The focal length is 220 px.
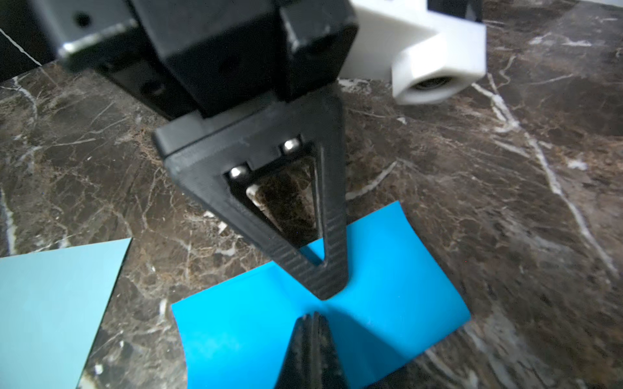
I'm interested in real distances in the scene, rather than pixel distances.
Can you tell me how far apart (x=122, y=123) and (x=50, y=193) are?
80 millimetres

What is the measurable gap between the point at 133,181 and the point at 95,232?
41 mm

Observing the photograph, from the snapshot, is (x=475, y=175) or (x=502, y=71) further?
(x=502, y=71)

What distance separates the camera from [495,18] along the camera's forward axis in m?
0.229

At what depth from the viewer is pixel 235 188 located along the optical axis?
8.2 centimetres

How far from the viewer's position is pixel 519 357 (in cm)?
8.7

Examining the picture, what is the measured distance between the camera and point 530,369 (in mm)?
85

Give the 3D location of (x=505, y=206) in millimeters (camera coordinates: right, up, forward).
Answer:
(109, -3, 121)

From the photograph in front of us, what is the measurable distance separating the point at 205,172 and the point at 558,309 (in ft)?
0.504

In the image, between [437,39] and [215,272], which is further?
[215,272]

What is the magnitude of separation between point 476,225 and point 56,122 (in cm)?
38.7

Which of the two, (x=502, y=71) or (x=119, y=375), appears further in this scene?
(x=502, y=71)

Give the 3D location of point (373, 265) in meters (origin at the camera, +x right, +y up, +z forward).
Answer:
(0.030, -0.028, 0.101)

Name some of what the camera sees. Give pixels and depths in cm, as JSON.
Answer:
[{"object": "blue paper", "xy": [398, 295], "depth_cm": 9.6}]

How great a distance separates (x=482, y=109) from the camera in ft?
0.533

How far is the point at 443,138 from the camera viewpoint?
5.98 inches

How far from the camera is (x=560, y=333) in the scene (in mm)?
90

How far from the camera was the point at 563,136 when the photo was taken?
0.140 metres
